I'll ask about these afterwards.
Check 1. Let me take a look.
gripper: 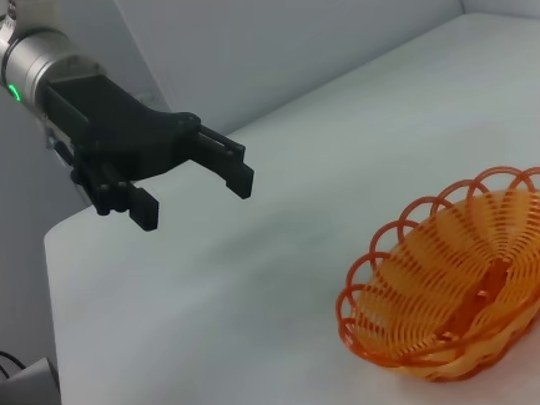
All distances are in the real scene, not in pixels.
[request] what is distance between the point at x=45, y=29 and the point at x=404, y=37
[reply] 0.560 m
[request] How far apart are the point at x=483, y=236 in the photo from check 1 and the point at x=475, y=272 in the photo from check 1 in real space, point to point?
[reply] 0.028 m
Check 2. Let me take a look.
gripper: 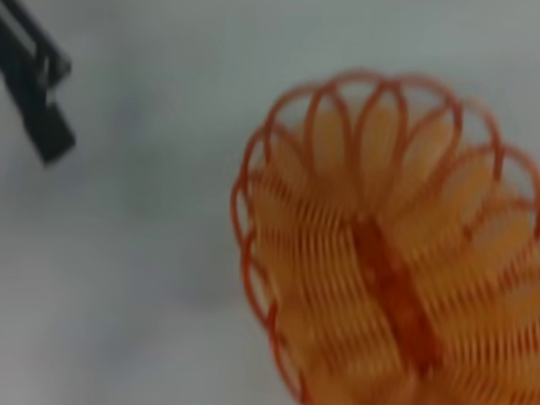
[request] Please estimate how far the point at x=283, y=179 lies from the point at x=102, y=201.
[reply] 0.088 m
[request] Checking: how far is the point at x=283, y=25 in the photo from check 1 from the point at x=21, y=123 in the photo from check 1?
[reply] 0.457 m
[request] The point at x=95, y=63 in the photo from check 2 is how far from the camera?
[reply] 0.403 m
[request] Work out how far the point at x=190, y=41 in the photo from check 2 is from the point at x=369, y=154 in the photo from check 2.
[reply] 0.124 m
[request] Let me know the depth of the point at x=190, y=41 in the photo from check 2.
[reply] 0.408 m
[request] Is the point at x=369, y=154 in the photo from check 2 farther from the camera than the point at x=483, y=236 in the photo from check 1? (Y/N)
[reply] N
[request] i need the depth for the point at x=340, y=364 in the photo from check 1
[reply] 0.463 m
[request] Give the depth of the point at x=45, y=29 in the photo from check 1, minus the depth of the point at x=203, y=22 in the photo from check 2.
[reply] 0.135 m
